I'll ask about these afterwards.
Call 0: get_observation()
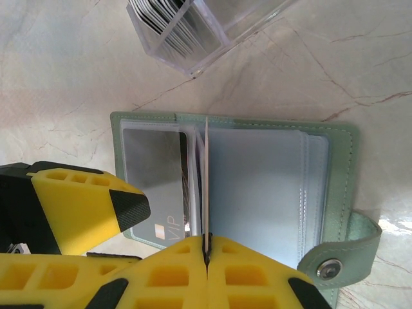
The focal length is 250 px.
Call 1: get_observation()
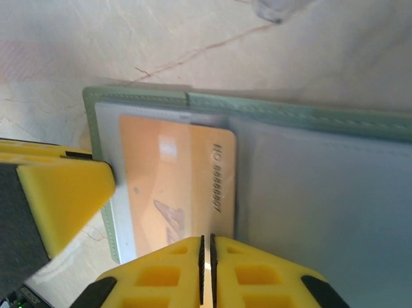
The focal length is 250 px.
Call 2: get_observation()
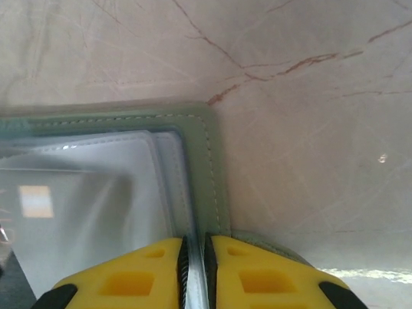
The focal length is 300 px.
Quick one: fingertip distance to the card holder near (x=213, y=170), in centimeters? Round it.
3
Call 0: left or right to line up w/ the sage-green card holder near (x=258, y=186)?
right
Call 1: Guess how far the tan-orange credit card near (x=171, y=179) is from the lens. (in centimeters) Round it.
10
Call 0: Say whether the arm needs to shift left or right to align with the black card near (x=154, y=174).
left
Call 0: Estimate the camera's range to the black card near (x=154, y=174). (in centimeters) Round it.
18
